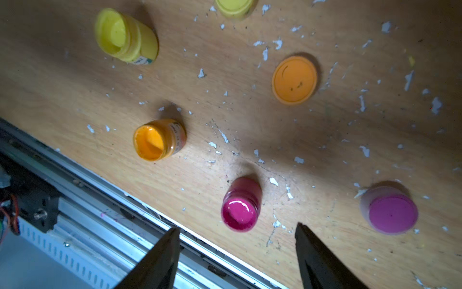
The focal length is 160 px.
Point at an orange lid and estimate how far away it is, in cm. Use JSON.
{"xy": [296, 73], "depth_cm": 11.9}
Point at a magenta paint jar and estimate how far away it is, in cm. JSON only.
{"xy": [241, 206], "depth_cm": 13.0}
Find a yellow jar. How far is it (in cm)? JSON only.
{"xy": [159, 137], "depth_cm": 13.5}
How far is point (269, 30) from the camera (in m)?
0.13
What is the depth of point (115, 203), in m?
0.23
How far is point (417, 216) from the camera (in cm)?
12.0
